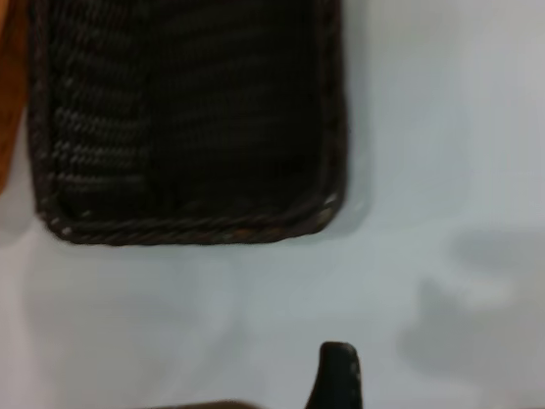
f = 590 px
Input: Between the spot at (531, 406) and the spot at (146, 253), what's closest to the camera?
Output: spot at (531, 406)
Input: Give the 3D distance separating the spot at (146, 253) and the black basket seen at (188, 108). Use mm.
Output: 119
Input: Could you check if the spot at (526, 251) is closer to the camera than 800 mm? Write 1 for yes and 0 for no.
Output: 1
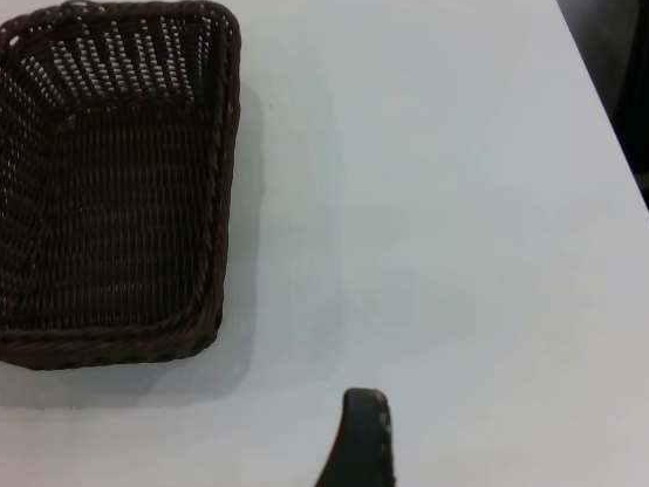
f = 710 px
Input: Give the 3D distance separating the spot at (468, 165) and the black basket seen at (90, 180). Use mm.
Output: 313
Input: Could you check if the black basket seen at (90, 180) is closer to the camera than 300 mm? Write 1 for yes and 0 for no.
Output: 0
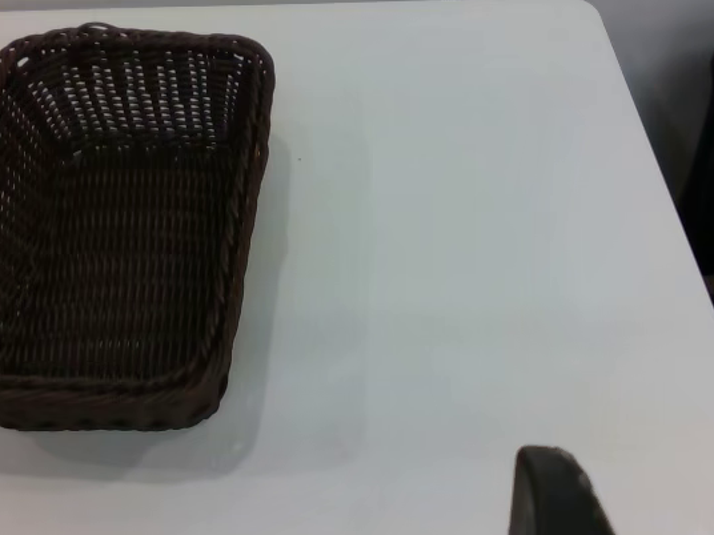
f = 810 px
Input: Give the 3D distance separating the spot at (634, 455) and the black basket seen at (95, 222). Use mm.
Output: 404
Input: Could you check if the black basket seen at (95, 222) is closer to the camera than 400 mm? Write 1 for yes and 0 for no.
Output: 0
